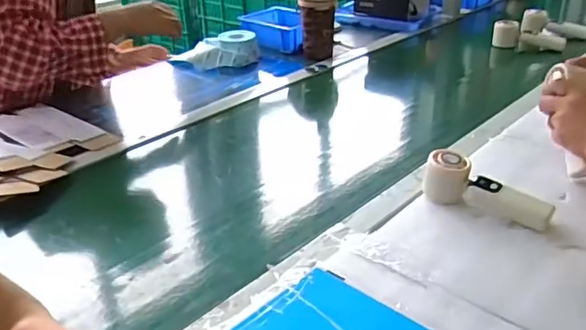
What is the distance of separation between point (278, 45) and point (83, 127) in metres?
0.584

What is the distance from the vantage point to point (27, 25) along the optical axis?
97.0 cm

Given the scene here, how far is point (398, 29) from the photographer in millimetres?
1581

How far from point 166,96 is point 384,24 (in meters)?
0.647

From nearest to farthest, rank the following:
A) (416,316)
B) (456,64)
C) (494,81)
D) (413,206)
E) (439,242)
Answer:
(416,316) < (439,242) < (413,206) < (494,81) < (456,64)

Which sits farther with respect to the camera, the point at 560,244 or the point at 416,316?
the point at 560,244

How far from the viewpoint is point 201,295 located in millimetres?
629

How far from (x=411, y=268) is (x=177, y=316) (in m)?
0.261

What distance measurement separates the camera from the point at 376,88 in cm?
175.2

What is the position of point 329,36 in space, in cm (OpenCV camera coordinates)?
(8.8, -31.3, 136.8)

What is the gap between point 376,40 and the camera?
1.612m

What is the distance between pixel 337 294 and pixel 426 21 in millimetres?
1224

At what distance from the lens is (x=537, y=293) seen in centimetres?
61.3

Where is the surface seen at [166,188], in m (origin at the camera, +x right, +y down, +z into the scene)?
(-0.463, 0.086, 2.058)

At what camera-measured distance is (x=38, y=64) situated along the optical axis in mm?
964

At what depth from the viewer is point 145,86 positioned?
1461mm

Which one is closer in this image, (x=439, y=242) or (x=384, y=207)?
(x=439, y=242)

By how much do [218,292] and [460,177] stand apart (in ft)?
1.138

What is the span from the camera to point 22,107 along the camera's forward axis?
3.782 feet

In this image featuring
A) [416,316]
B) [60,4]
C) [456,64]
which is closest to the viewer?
[416,316]

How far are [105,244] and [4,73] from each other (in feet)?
1.782

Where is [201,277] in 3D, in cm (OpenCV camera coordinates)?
(-10.8, 13.3, 66.3)

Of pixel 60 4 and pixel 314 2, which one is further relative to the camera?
pixel 314 2
